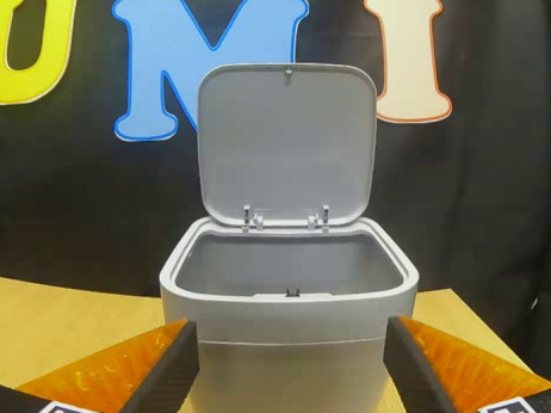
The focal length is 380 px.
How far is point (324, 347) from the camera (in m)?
0.251
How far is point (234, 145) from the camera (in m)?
0.408
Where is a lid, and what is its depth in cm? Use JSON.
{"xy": [288, 112], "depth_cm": 40.1}
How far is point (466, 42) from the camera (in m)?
0.675
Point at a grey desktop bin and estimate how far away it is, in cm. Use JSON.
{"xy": [288, 277], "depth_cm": 45.1}
